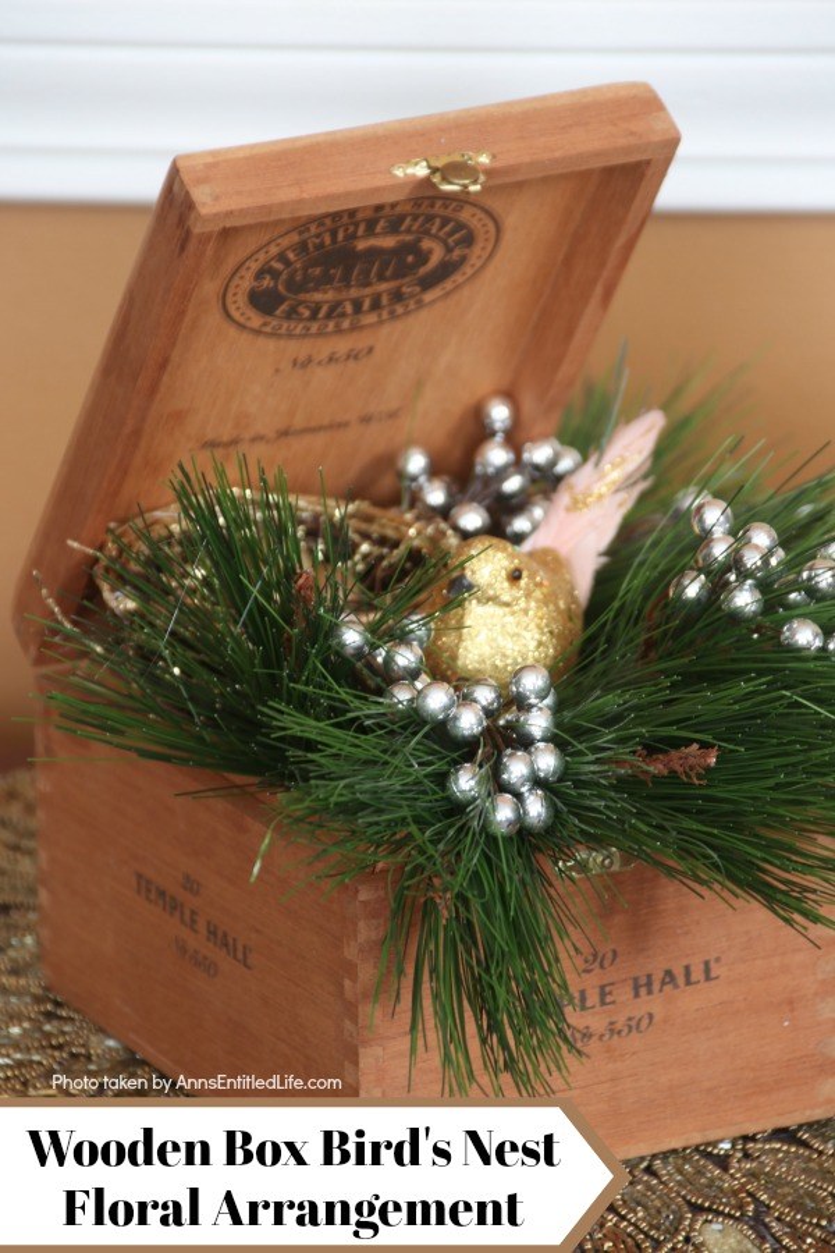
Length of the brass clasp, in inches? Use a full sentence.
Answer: Tip to tip, the brass clasp measures about 1.0 in.
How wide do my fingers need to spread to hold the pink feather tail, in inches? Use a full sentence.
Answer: The real width of the pink feather tail is roughly 0.9 in.
